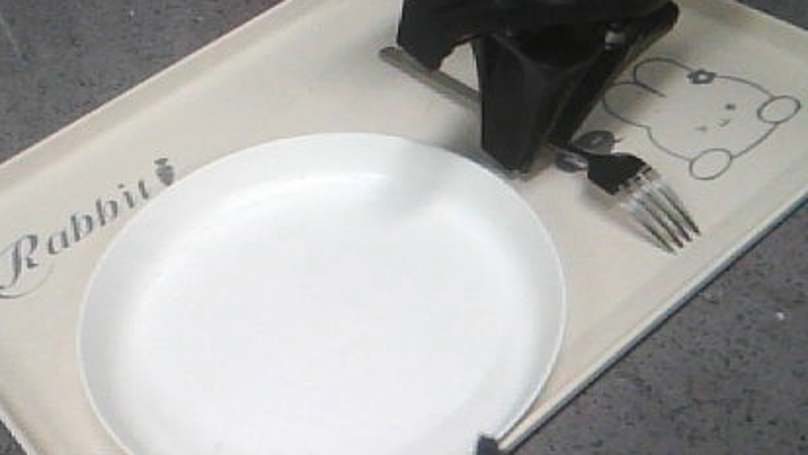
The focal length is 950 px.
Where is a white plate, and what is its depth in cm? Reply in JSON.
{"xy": [332, 307], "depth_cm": 37.8}
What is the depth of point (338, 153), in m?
0.419
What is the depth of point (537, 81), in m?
0.359
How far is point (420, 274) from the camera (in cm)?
38.1
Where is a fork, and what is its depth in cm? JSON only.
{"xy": [627, 176], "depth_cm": 38.3}
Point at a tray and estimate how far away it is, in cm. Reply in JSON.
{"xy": [730, 106], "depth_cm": 42.4}
